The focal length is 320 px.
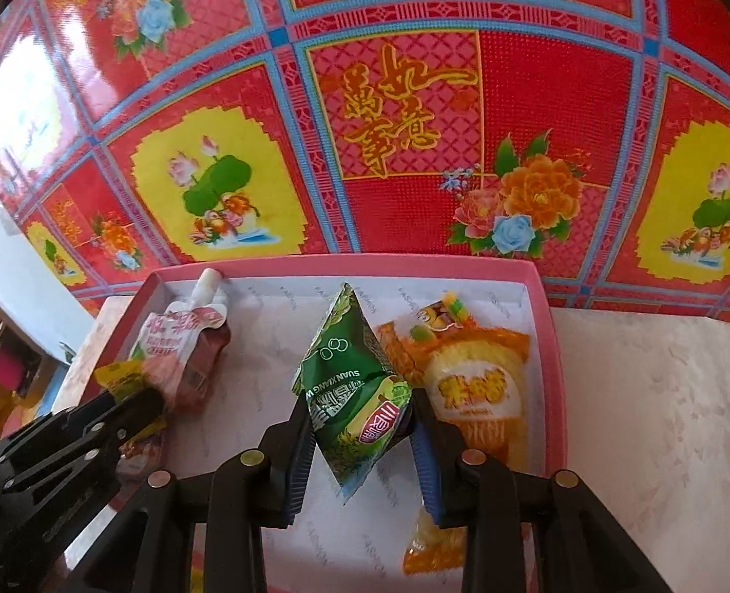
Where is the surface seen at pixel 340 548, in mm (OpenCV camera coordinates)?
(-11, 108, 104)

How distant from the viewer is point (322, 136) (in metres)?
0.12

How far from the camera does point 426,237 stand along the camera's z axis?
0.522ft

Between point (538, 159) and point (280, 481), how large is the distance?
148mm

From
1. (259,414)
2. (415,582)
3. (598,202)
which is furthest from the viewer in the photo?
(259,414)

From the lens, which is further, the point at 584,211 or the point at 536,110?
the point at 584,211

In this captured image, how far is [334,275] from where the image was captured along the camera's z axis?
189 millimetres

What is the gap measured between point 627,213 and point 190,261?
10.86 inches

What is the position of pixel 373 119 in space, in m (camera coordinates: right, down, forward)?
(0.003, -0.073, 0.115)

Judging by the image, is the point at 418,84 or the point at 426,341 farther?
the point at 426,341

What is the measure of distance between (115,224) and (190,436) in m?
0.17

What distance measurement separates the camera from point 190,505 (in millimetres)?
57

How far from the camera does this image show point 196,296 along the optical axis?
0.642 ft

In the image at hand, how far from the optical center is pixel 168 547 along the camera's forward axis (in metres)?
0.04

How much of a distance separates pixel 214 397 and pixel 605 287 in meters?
0.24

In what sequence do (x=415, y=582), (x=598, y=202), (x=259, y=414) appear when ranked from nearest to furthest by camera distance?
1. (x=415, y=582)
2. (x=598, y=202)
3. (x=259, y=414)

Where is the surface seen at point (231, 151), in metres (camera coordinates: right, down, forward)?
(-0.066, -0.073, 0.135)

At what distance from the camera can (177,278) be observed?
0.22 m

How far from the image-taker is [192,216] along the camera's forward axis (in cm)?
17.3

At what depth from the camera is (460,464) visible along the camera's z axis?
0.07m

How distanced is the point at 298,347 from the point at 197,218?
103 millimetres

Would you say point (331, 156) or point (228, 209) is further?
point (228, 209)

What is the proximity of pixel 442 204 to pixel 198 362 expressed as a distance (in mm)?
154
